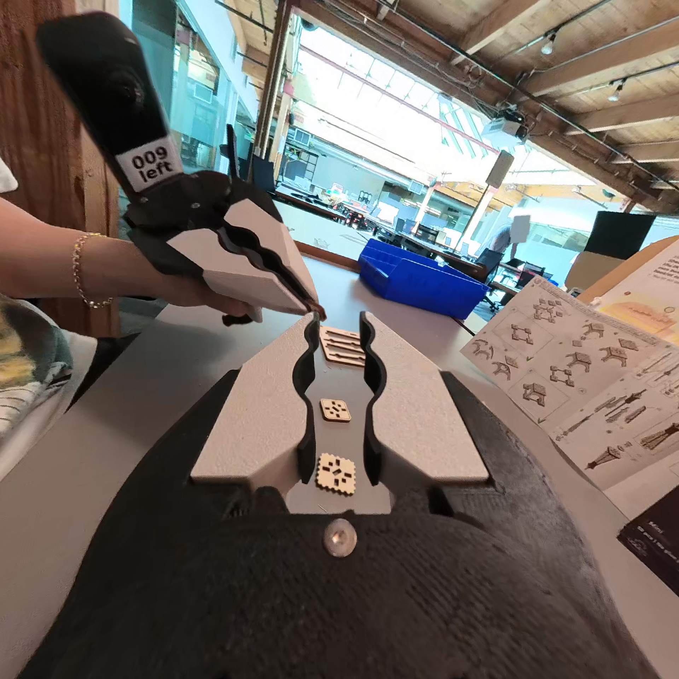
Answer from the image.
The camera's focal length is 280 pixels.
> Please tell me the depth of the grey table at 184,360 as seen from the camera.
0.250 metres
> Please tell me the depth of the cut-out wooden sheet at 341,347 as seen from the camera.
0.375 metres
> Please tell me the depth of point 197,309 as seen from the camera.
0.332 metres
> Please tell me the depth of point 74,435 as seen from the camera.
0.163 metres
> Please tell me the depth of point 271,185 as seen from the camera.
3.279 metres
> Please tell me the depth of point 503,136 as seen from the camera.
4.618 metres
